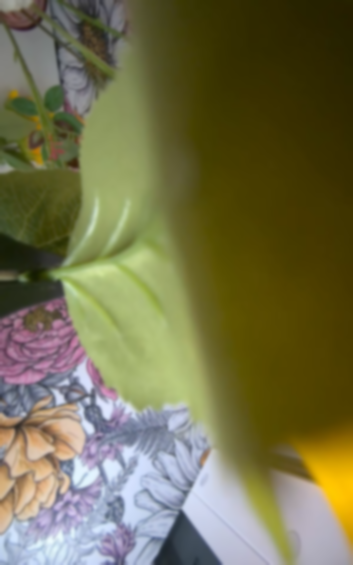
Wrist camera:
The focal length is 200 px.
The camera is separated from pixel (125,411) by 588 millimetres.
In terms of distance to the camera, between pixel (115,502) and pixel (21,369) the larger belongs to pixel (21,369).
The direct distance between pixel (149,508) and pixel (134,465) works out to 91 millimetres.
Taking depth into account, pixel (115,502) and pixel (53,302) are 580 millimetres apart.
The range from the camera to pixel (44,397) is 561 millimetres.
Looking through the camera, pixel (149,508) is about 493 millimetres away.
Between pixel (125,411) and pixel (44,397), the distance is 217 millimetres.
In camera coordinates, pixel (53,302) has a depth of 705 millimetres.
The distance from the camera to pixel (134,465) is 529 millimetres.
